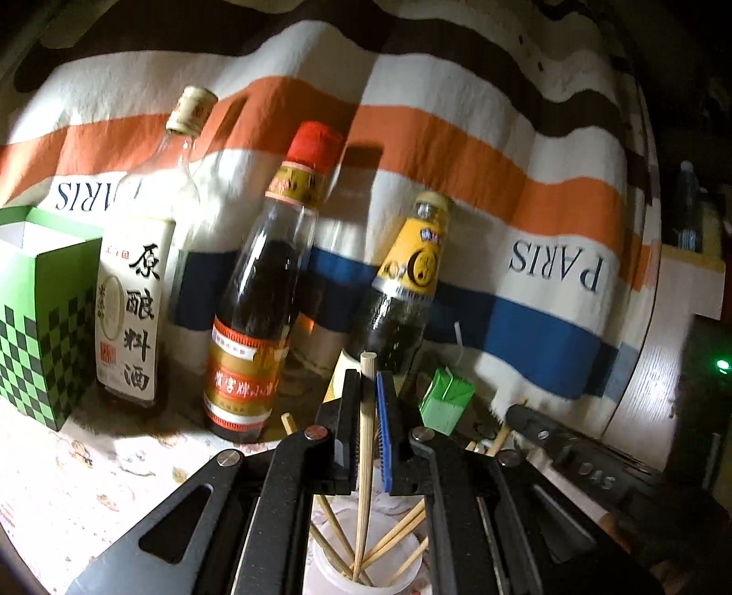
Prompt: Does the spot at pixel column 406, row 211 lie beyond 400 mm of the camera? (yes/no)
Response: No.

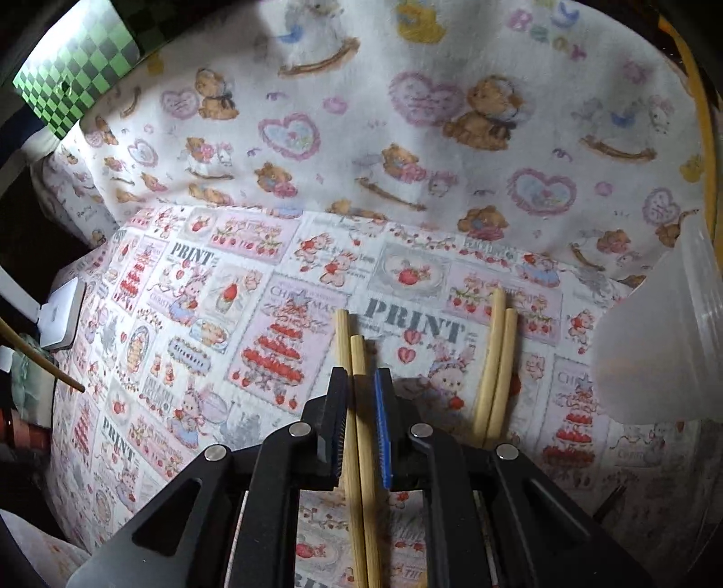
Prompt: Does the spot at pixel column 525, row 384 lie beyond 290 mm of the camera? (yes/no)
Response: No.

